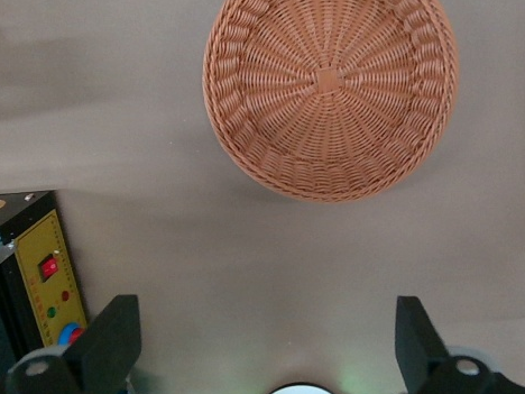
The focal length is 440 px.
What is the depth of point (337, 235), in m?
0.62
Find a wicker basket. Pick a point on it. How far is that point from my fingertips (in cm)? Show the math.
Where the fingertips would meet: at (271, 302), depth ≈ 16.3 cm
Wicker basket: at (331, 58), depth ≈ 53.2 cm
Ahead = object depth - fingertip depth = 53.2 - 16.3 = 36.9 cm
Right of the fingertips ≈ 4.6 cm
Down from the fingertips ≈ -18.0 cm
Straight-line distance = sqrt(ahead^2 + right^2 + down^2) = sqrt(36.9^2 + 4.6^2 + (-18.0)^2) = 41.3 cm
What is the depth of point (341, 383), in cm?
70.0
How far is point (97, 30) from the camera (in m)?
0.53
